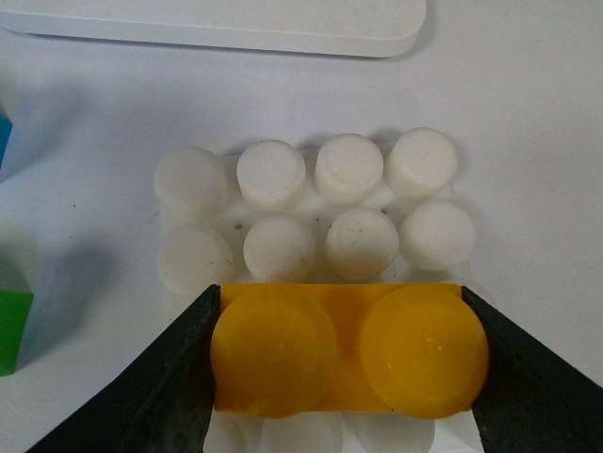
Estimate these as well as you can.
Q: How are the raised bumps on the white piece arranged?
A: The bumps are arranged in neat rows, forming a grid.
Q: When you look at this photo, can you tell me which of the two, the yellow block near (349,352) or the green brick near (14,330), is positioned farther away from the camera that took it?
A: The green brick, it's more distant.
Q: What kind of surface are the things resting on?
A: They are resting on a plain, pale surface that looks white or light grey.
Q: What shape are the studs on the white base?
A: The studs are round, like short cylinders.
